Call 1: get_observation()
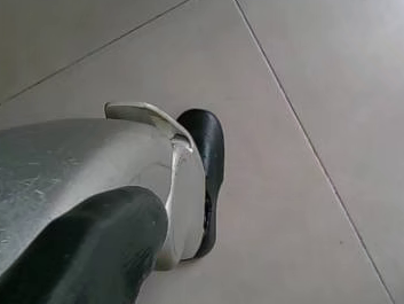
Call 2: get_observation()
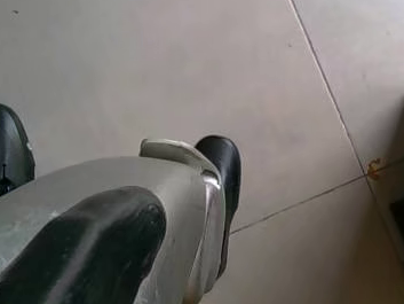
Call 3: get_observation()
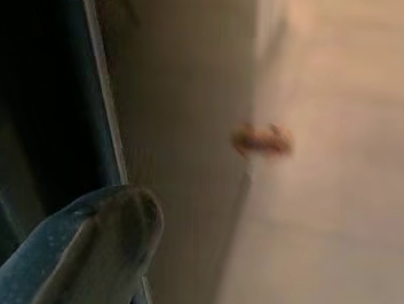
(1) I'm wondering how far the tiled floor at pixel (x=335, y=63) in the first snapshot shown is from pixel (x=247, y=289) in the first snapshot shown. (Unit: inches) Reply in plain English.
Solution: distance from pixel (x=247, y=289) in the first snapshot shown to the tiled floor at pixel (x=335, y=63) in the first snapshot shown is roughly 13.2 inches
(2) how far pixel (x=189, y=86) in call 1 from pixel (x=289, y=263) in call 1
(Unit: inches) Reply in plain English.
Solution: The estimated distance from pixel (x=289, y=263) in call 1 to pixel (x=189, y=86) in call 1 is 11.0 inches.
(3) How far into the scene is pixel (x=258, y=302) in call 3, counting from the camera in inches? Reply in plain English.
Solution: The estimated depth of pixel (x=258, y=302) in call 3 from the camera is 36.1 inches.
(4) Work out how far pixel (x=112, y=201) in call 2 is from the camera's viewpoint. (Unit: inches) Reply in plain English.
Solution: Measured from the camera, pixel (x=112, y=201) in call 2 is 3.6 inches away.
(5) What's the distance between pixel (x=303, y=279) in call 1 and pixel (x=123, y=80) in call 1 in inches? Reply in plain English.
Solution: The distance of pixel (x=303, y=279) in call 1 from pixel (x=123, y=80) in call 1 is about 14.6 inches.
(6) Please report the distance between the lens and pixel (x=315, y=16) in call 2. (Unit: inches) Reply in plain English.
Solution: Pixel (x=315, y=16) in call 2 appears at a camera distance of 24.6 inches.
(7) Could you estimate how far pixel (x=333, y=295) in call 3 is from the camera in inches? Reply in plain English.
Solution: The z-distance from the camera to pixel (x=333, y=295) in call 3 is 36.2 inches.
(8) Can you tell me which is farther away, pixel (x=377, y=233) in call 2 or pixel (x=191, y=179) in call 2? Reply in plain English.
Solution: Seen from the camera, of pixel (x=377, y=233) in call 2 and pixel (x=191, y=179) in call 2 the further one is pixel (x=377, y=233) in call 2.
